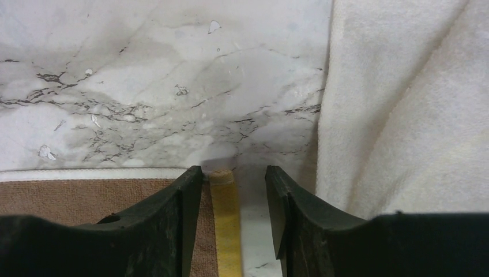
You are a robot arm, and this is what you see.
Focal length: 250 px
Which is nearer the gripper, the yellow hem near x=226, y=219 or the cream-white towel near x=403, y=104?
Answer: The yellow hem
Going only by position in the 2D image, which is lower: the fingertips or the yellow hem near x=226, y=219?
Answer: The yellow hem near x=226, y=219
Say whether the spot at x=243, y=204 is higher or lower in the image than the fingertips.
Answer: Lower
